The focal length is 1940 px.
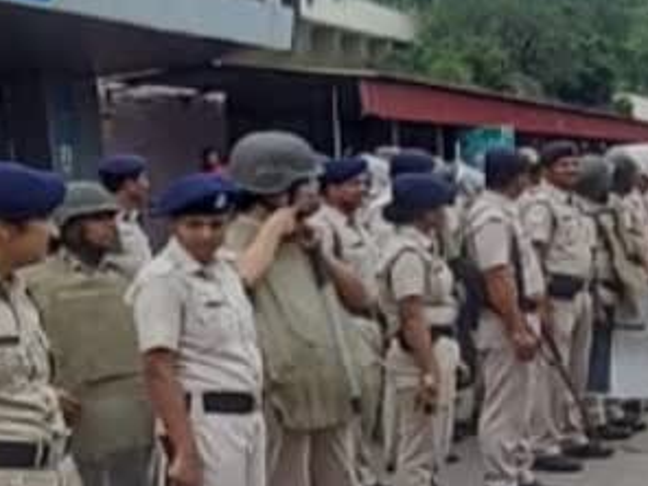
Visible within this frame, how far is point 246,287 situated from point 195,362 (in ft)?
1.78

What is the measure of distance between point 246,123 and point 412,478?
15.4 m

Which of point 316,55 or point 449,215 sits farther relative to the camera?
point 316,55

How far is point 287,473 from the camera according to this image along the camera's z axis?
6.81 metres

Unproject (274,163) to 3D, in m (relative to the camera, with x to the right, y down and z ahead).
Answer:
(-0.17, -0.27, 6.51)

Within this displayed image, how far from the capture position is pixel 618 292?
1146 cm

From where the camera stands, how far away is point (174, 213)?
589cm

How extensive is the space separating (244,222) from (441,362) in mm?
2029

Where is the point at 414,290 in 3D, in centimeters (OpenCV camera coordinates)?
(37, 19, 782)

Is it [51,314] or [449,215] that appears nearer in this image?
[51,314]

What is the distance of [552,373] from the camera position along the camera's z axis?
10.5 metres

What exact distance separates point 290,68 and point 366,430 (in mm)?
12317

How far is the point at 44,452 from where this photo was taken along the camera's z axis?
15.5 ft

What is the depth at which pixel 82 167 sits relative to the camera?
2270 centimetres

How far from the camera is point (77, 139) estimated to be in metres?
22.7

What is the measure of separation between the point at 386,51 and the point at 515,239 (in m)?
53.9

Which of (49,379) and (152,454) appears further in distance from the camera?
(152,454)

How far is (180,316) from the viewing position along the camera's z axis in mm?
5839

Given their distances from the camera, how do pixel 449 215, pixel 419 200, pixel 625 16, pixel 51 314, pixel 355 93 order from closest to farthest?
pixel 51 314, pixel 419 200, pixel 449 215, pixel 355 93, pixel 625 16

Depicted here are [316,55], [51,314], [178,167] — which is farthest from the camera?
[316,55]

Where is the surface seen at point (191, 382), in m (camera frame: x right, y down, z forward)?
(-0.40, 0.42, 5.90)

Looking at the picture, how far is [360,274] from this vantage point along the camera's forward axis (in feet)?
25.2

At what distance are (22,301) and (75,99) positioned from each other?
18119 mm
